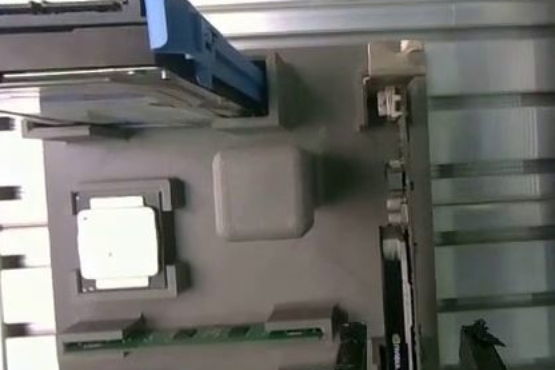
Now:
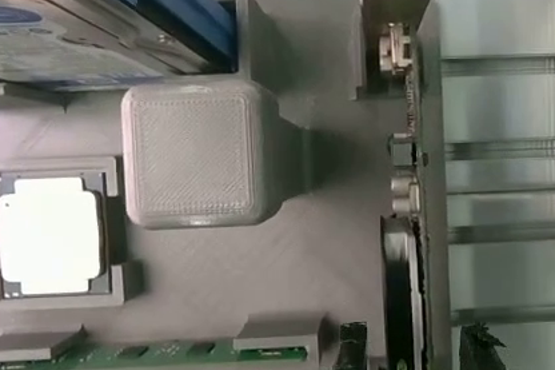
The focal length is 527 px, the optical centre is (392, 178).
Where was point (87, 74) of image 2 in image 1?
[153, 119]
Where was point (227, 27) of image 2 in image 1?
[259, 80]
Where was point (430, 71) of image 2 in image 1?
[418, 108]
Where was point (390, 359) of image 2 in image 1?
[387, 336]
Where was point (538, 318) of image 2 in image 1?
[509, 305]
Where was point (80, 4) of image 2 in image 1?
[175, 90]
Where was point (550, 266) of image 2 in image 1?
[518, 263]
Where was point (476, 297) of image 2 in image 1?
[458, 288]
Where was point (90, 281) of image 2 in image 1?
[149, 278]
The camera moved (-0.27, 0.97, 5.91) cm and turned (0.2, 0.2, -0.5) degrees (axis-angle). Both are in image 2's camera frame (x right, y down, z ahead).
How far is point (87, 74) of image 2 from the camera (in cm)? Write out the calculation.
Same point in image 1: (153, 119)
Lens distortion: small
Corrected for the turn = (153, 119) rotated by (-0.2, -0.2, 0.5) degrees = (151, 119)
Parallax in x = 151 - 87 = 64 px
Pixels from centre = 151 - 392 = -241 px
Depth = (focal length * move right - pixels from centre * move ahead) / parallax = (527 * (-0.27) - (-241) * 5.91) / 64 = (-142.29 - (-1424.31)) / 64 = 1282.02 / 64 = 20.0 cm
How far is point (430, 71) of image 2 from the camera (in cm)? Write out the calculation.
Same point in image 1: (418, 108)
Lens distortion: small
Corrected for the turn = (418, 108) rotated by (-0.2, -0.2, 0.5) degrees = (417, 110)
Parallax in y = 110 - 71 = 39 px
Pixels from centre = 110 - 178 = -68 px
Depth = (focal length * move down - pixels from centre * move ahead) / parallax = (527 * 0.97 - (-68) * 5.91) / 39 = (511.19 - (-401.88)) / 39 = 913.07 / 39 = 23.4 cm
